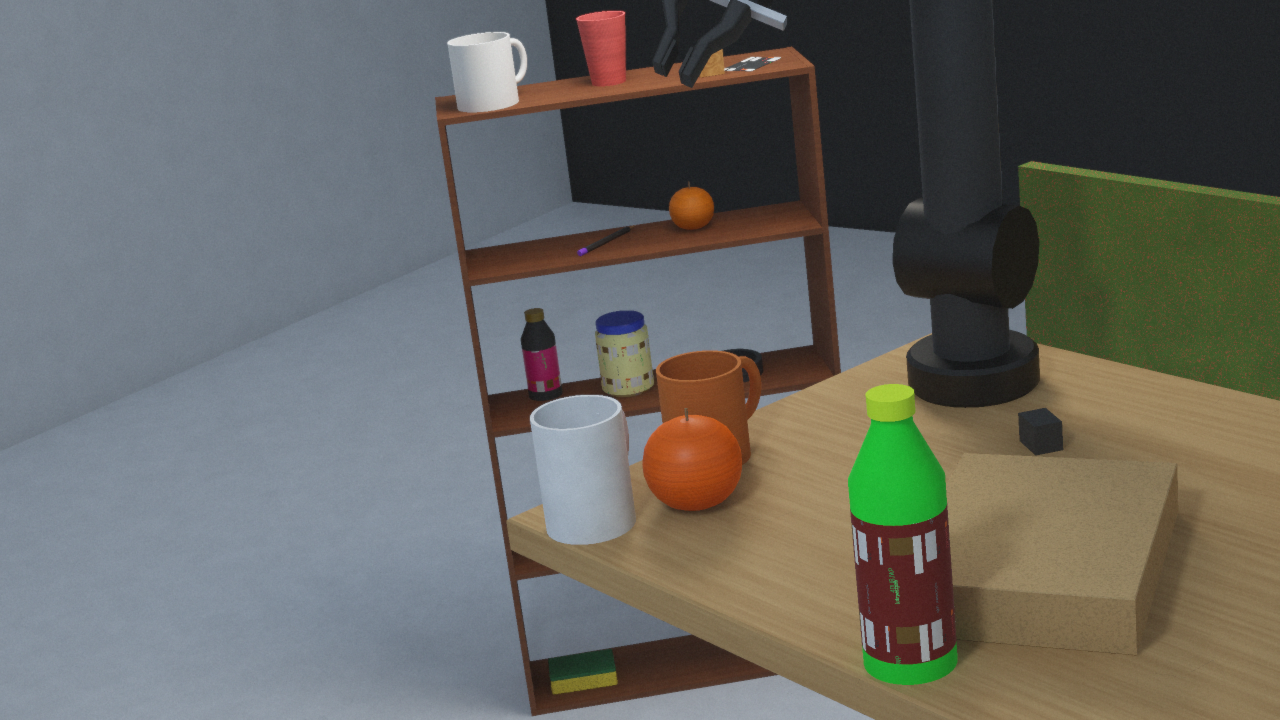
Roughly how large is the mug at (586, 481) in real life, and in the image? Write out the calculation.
Actual size ≈ 11.9 cm
Endpoints: (574, 396), (596, 542)
Apparent size = √((596 - 574)² + (542 - 396)²) = 148 px
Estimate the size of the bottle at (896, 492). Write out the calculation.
Actual size ≈ 19.6 cm
Endpoints: (889, 384), (911, 684)
Apparent size = √((911 - 889)² + (684 - 384)²) = 301 px
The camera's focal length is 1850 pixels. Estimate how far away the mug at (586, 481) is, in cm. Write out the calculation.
Depth = focal length × actual size / apparent size = 1850 × 11.9 / 148 = 148.8 cm
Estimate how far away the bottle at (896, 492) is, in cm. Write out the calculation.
Depth = focal length × actual size / apparent size = 1850 × 19.6 / 301 = 120.5 cm
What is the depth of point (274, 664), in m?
3.226
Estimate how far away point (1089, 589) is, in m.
1.193
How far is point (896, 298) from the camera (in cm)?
465.3
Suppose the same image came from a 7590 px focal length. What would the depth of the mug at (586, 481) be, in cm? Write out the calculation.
Depth = focal length × actual size / apparent size = 7590 × 11.9 / 148 = 610.3 cm
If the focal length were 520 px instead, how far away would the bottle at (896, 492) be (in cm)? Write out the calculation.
Depth = focal length × actual size / apparent size = 520 × 19.6 / 301 = 33.9 cm
